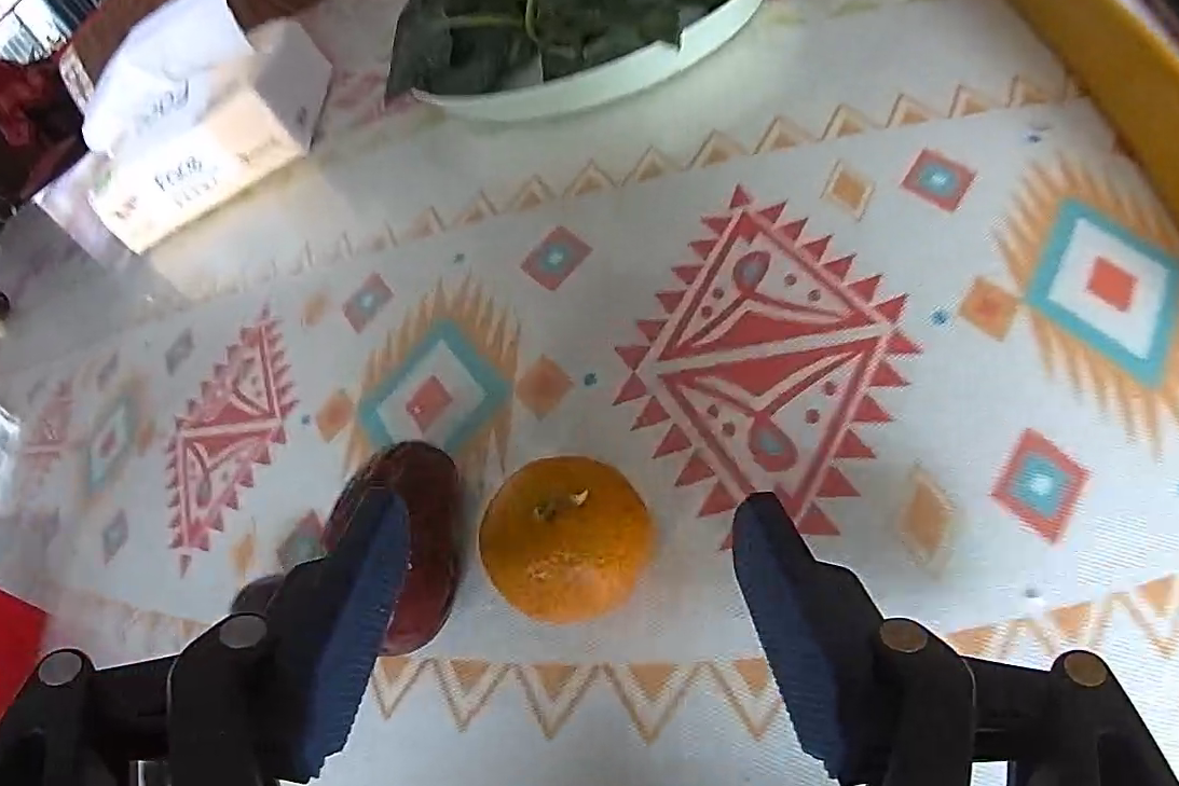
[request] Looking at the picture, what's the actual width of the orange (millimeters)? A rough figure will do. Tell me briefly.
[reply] Around 33 mm, I'd say.
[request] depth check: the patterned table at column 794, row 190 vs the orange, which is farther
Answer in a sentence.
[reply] The more distant is the patterned table.
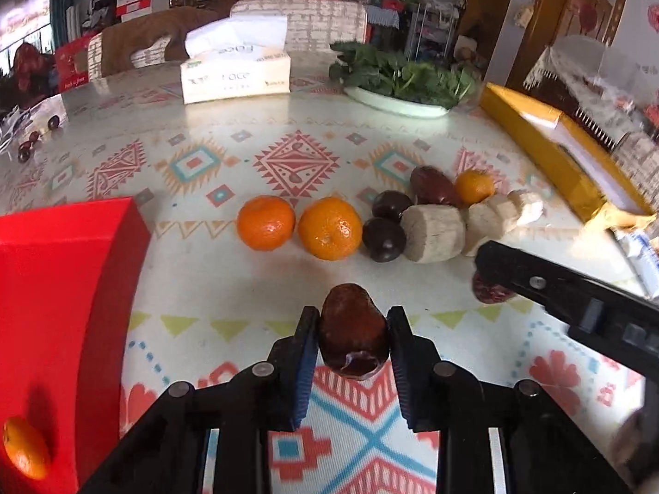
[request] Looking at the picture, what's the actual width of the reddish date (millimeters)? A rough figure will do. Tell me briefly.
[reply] Around 27 mm, I'd say.
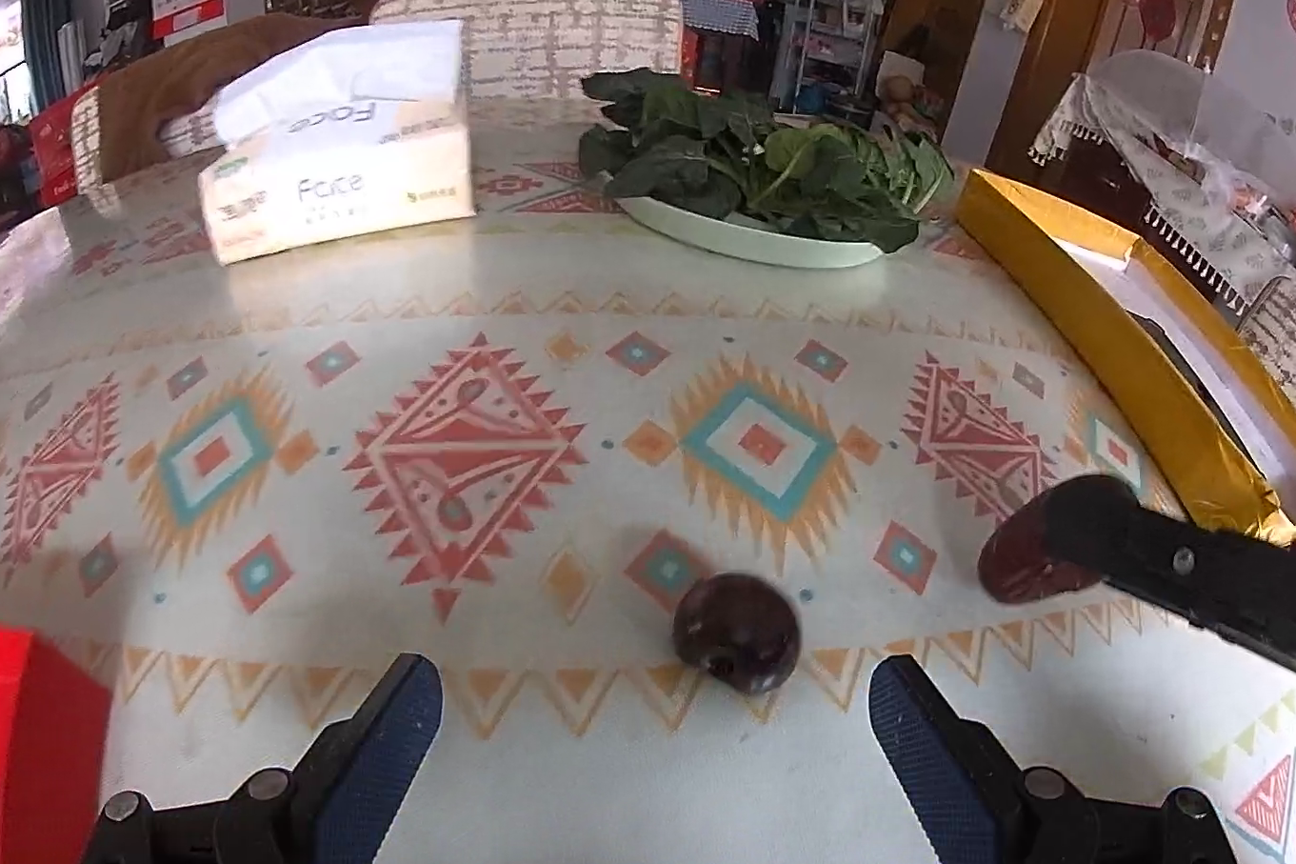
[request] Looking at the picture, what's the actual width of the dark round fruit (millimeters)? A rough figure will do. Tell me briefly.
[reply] Around 29 mm, I'd say.
